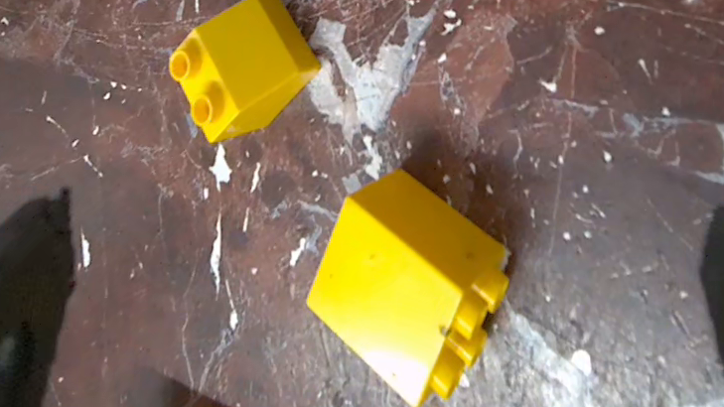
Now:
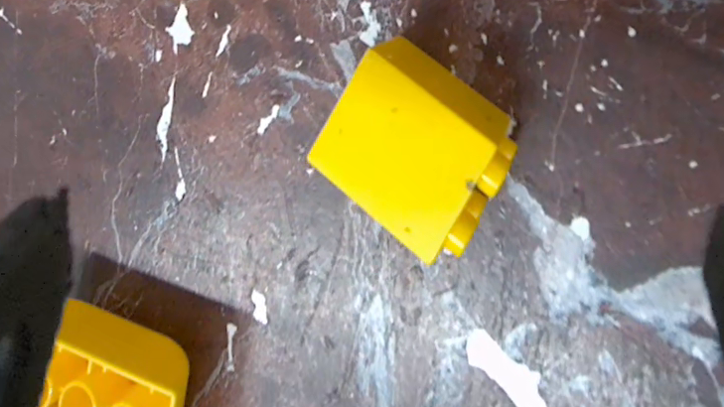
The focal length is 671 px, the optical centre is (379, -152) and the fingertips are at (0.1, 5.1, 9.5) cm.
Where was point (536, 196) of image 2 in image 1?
[537, 328]
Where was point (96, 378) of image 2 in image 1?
out of view
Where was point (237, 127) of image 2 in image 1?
[273, 260]
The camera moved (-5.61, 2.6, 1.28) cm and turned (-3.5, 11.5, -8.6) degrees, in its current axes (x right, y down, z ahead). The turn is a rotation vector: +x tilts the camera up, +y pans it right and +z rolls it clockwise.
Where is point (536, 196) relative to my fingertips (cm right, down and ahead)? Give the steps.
In image 1: (537, 328)
Lens distortion: small
Corrected for the turn = (537, 328) rotated by (3.5, -11.5, 8.6) degrees = (331, 269)
Shift in x = 331 - 536 = -205 px
Pixels from centre = 331 - 379 = -48 px
Depth = (focal length * move right - pixels from centre * move ahead) / shift = (671 * (-5.61) - (-48) * 1.28) / (-205) = (-3764.31 - (-61.44)) / (-205) = -3702.87 / (-205) = 18.1 cm
Right of the camera ~ 4.2 cm
Down from the camera ~ 8.7 cm
Offset = (right, down, depth) - fingertips = (4.2, 8.7, 18.1) - (0.1, 5.1, 9.5) = (4.1, 3.6, 8.6) cm
Between the fingers? no
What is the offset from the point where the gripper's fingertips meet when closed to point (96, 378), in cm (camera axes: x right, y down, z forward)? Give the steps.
In image 1: out of view, so can't triangulate
Depth ~ 19.4 cm
Right of the camera ~ -8.2 cm
Down from the camera ~ 14.3 cm
Offset = (right, down, depth) - fingertips = (-8.2, 14.3, 19.4) - (0.1, 5.1, 9.5) = (-8.3, 9.2, 9.9) cm
Between the fingers? no
